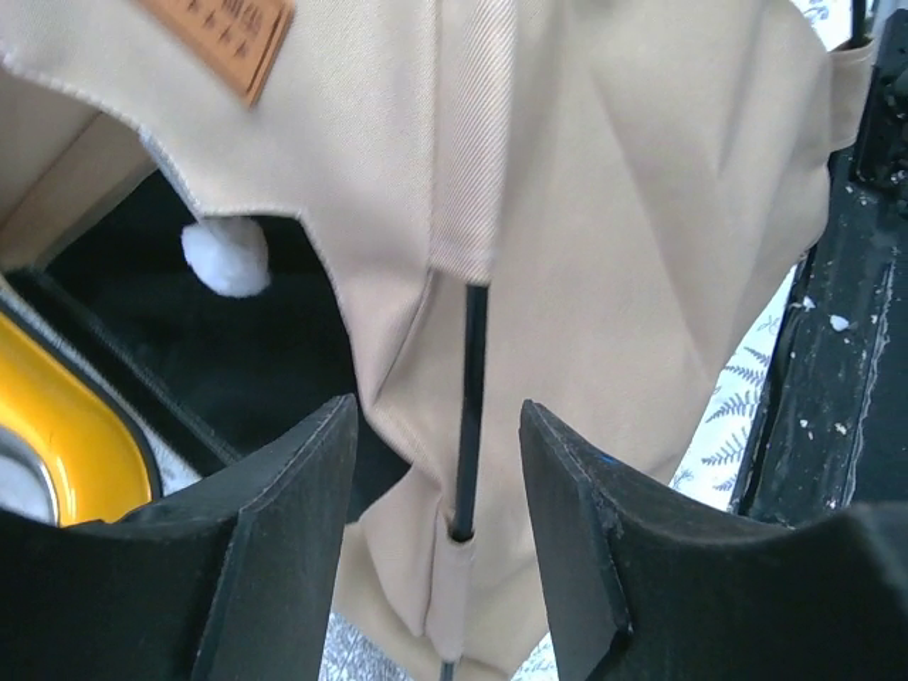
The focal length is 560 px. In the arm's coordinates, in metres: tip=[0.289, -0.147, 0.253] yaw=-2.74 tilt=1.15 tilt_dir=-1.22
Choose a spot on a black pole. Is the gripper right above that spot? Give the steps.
Black pole: pixel (470, 413)
Spot straight below the gripper: (428, 428)
Error right in the picture ≈ 0.009 m
Error up in the picture ≈ 0.001 m
Picture right, in the arm's axes = (cos(yaw), sin(yaw)) = (cos(-2.74), sin(-2.74)) = (-0.920, -0.391)
Picture up, in the arm's axes = (-sin(yaw), cos(yaw)) = (0.391, -0.920)
Move = error right × picture right + error up × picture up = 0.009 × (-0.920, -0.391) + 0.001 × (0.391, -0.920) = (-0.008, -0.004) m
Target = tip + move = (0.289, -0.147) + (-0.008, -0.004) = (0.281, -0.151) m
Distance to move = √((-0.008)² + (-0.004)²) = 0.009 m
Lined up (within 0.02 m)? 0.009 < 0.02, so yes
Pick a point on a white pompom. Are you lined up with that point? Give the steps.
White pompom: pixel (224, 258)
Spot straight below the gripper: (428, 428)
Error right in the picture ≈ -0.102 m
Error up in the picture ≈ 0.099 m
Picture right, in the arm's axes = (cos(yaw), sin(yaw)) = (cos(-2.74), sin(-2.74)) = (-0.920, -0.391)
Picture up, in the arm's axes = (-sin(yaw), cos(yaw)) = (0.391, -0.920)
Move = error right × picture right + error up × picture up = -0.102 × (-0.920, -0.391) + 0.099 × (0.391, -0.920) = (0.133, -0.051) m
Target = tip + move = (0.289, -0.147) + (0.133, -0.051) = (0.422, -0.198) m
Distance to move = √(0.133² + (-0.051)²) = 0.142 m
Lined up (within 0.02 m)? 0.142 ≥ 0.02, so no
